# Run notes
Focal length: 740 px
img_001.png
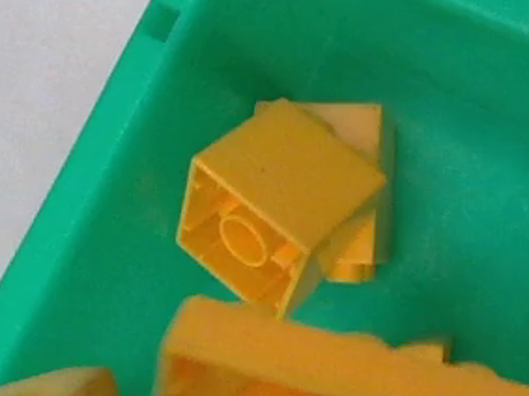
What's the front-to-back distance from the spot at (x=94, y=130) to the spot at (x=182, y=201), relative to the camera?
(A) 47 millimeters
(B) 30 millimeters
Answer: (B)
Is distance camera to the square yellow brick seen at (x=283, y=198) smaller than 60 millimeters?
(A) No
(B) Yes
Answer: (A)
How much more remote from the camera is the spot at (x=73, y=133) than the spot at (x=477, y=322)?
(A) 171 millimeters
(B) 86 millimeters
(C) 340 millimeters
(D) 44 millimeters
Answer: (D)
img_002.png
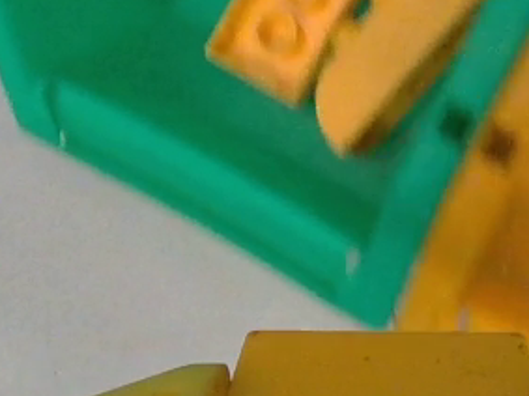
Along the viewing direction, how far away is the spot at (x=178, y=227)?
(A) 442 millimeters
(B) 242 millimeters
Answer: (B)
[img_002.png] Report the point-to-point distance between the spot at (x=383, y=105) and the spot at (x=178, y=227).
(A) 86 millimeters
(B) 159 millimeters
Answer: (A)
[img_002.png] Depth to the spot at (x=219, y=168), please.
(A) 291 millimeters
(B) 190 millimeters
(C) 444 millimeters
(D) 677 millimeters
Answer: (B)
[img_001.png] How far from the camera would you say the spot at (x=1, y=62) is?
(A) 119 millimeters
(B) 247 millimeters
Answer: (B)
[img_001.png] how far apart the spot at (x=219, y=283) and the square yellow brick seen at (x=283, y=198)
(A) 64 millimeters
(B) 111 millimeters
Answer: (A)
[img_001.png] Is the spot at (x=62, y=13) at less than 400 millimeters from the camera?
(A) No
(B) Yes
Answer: (B)
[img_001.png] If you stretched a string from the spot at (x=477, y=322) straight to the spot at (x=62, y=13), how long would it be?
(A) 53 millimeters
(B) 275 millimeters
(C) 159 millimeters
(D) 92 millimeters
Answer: (C)
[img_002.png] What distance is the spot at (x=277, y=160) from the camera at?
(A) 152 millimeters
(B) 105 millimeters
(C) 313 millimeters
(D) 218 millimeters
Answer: (D)
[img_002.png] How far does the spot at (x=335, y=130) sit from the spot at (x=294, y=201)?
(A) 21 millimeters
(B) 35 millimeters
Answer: (A)
